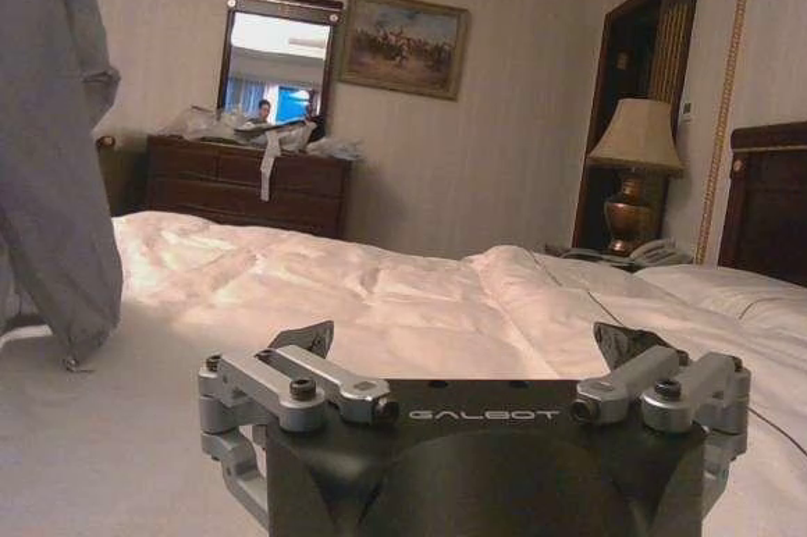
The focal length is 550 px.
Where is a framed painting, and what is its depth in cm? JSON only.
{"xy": [404, 43], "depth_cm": 371.5}
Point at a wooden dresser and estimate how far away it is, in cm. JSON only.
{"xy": [209, 181], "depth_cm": 317.4}
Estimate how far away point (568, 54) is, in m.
3.84
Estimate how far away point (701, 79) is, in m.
2.50
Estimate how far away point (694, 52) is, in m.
2.58
